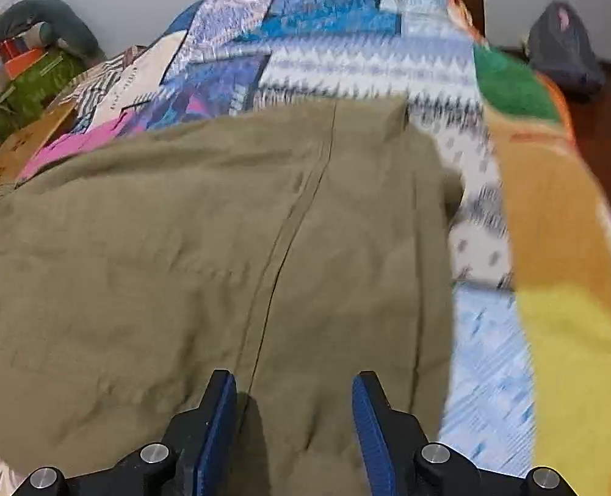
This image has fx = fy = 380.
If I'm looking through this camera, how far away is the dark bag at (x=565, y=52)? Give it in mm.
1051 mm
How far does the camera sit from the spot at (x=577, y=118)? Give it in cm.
108.6 cm
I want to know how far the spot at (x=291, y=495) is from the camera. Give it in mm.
101 mm
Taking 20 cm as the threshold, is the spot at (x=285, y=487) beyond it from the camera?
no
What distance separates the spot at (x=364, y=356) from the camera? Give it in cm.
14.2 cm
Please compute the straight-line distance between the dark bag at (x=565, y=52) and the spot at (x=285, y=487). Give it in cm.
162.8 cm
